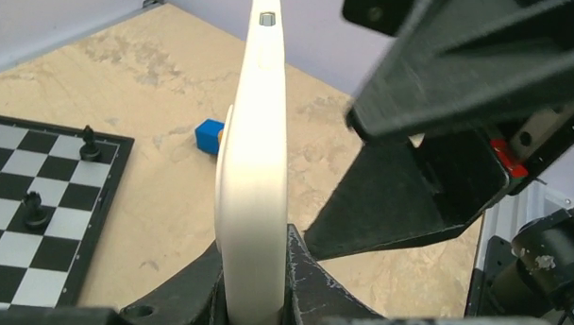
Input: At what distance from the camera does point column 94, row 61 appear (cm)? Roughly is fine. Number only.
Output: 64
Input: At which pixel can you see the small blue block, and how far away, in cm?
Output: column 209, row 135, 54 cm
